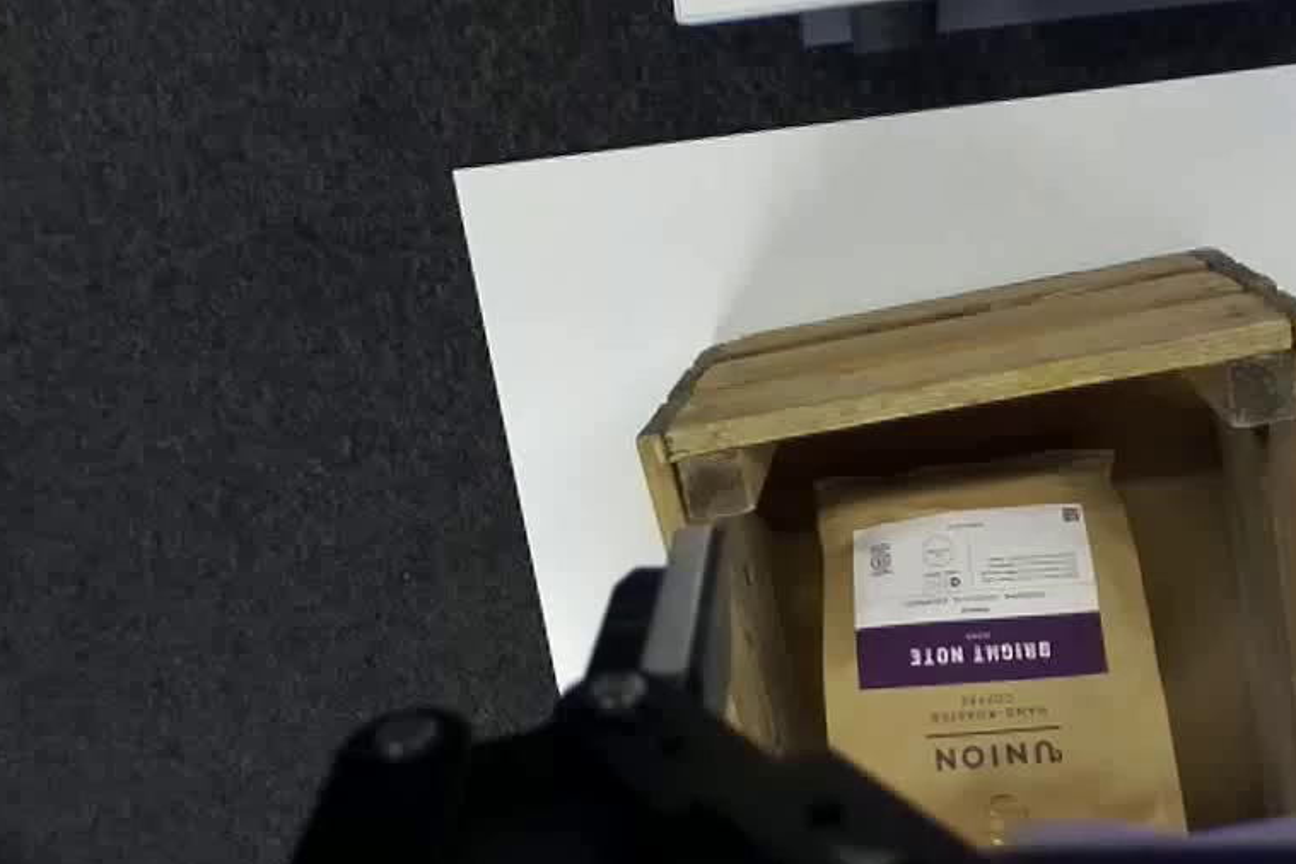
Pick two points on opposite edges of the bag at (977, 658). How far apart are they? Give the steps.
Physical size ≈ 12.6 cm
Endpoints: (824, 678), (1151, 637)
Size in the image = sqrt((1151 - 824)^2 + (678 - 637)^2) = 330 px
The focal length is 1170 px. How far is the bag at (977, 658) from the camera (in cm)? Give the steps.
Distance = focal length * physical size / size in the image = 1170 * 12.6 / 330 = 44.7 cm
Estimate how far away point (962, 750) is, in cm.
43.5
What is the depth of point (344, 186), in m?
1.29
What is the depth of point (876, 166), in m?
0.49
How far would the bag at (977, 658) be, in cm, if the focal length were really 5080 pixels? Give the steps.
Distance = focal length * physical size / size in the image = 5080 * 12.6 / 330 = 194.0 cm
